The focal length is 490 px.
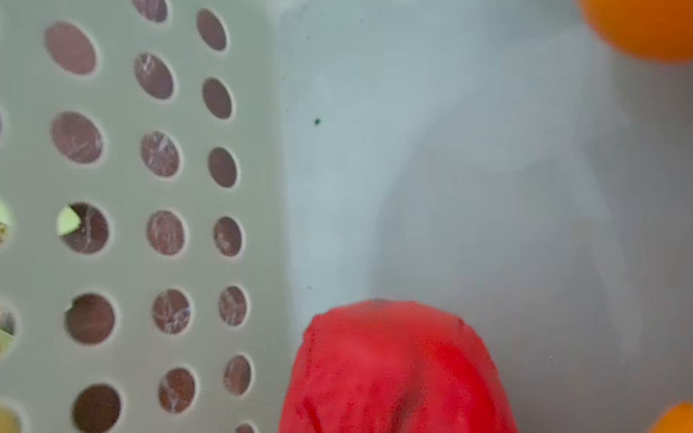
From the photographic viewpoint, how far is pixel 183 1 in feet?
0.38

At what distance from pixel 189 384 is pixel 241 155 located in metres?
0.05

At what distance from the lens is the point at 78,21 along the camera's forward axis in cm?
10.0

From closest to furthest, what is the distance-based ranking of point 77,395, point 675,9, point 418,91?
point 675,9 < point 77,395 < point 418,91

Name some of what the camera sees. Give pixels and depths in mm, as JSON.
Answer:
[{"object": "basket", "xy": [106, 146], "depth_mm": 100}]

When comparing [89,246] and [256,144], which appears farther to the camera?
[256,144]

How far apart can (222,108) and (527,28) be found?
6.8cm

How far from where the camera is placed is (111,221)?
98 millimetres

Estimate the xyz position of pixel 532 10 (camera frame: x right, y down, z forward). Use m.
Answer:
(0.037, -0.037, 0.099)

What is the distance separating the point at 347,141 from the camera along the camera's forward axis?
0.12 m

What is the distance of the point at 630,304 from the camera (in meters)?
0.08

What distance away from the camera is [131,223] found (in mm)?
100

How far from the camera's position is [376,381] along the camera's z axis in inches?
2.63

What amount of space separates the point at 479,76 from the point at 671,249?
0.162ft

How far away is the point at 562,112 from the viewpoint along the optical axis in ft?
0.31

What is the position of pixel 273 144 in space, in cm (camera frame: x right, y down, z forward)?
(-1.7, -1.6, 13.0)

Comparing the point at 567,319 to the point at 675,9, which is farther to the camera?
the point at 567,319

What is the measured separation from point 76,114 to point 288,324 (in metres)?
0.06
